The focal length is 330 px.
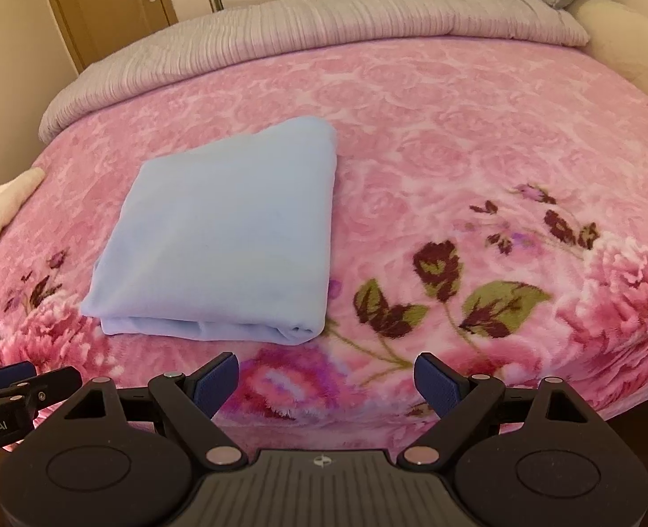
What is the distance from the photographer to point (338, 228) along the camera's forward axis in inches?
12.16

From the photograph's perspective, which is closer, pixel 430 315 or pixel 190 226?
pixel 430 315

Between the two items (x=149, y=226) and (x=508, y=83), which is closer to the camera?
(x=149, y=226)

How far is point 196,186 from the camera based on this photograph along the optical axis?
1.020 feet

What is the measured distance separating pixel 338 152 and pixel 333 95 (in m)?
0.227

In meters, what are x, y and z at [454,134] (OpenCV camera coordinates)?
(0.178, -0.179, 0.411)

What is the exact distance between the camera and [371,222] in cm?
31.0

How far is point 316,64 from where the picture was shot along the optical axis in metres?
0.689

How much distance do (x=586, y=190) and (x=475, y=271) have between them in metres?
0.216

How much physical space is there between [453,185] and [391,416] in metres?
0.241

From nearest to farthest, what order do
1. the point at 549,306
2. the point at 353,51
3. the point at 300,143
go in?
1. the point at 549,306
2. the point at 300,143
3. the point at 353,51

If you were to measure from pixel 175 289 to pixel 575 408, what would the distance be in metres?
0.252

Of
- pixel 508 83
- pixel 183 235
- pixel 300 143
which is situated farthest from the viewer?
pixel 508 83

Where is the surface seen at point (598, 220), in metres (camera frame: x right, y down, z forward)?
(0.292, -0.052, 0.266)

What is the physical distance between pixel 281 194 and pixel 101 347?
224 millimetres

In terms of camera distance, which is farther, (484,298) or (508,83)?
(508,83)

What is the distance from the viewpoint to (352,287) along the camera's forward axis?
26.3 centimetres

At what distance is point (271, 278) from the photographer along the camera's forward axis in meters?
0.238

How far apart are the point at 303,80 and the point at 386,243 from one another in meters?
0.513

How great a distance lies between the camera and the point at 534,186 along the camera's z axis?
314 millimetres

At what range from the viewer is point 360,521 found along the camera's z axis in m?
0.039

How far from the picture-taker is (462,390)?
9.3cm

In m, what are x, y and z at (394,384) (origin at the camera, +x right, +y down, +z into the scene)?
(0.048, 0.081, 0.213)
